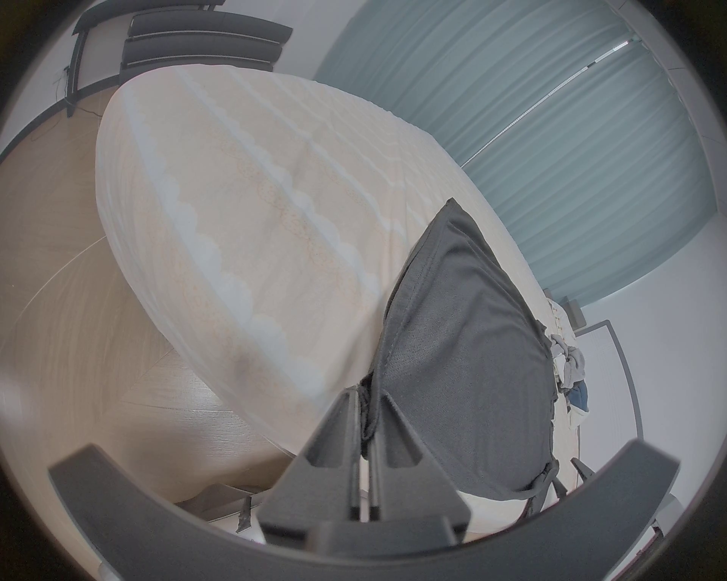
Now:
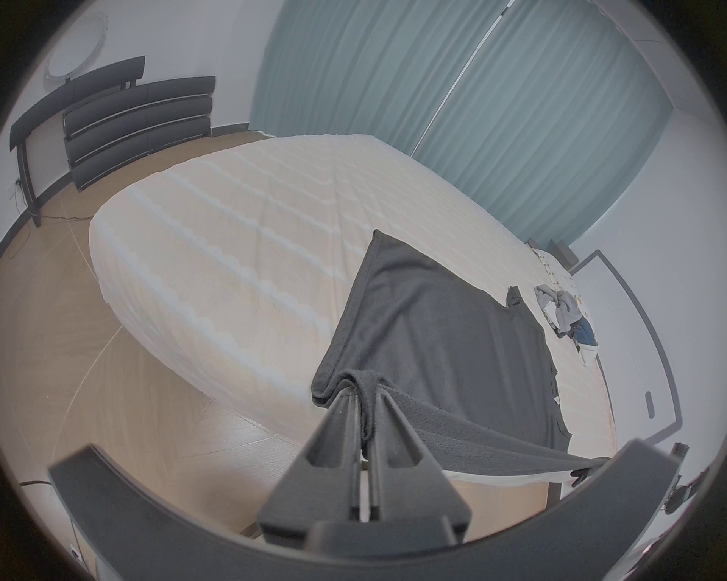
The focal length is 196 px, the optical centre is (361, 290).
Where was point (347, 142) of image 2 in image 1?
[409, 127]
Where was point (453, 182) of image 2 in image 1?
[492, 207]
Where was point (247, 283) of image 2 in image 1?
[274, 185]
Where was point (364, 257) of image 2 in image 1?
[428, 224]
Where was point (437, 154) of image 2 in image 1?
[486, 174]
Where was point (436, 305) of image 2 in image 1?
[487, 313]
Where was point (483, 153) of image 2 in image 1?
[531, 189]
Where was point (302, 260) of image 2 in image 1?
[356, 194]
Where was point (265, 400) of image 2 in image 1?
[238, 376]
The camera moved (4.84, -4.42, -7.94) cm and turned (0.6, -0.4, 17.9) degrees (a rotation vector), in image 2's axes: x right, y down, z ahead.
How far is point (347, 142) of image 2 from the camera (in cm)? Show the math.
In image 1: (409, 127)
Lens distortion: too large to triangulate
Depth by eye ≈ 76.6 cm
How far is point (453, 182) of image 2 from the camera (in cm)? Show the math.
In image 1: (492, 207)
Lens distortion: too large to triangulate
Depth by eye ≈ 139.3 cm
